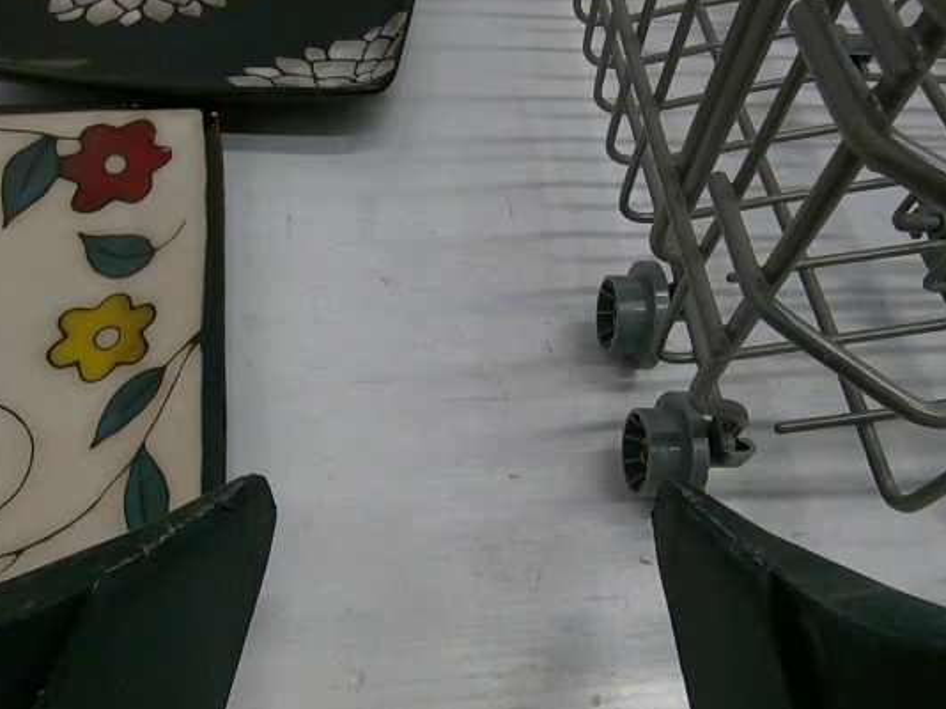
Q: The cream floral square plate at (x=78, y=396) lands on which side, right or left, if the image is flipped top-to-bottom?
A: Left
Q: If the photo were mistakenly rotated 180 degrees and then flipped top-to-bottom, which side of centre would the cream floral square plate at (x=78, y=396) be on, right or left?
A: Right
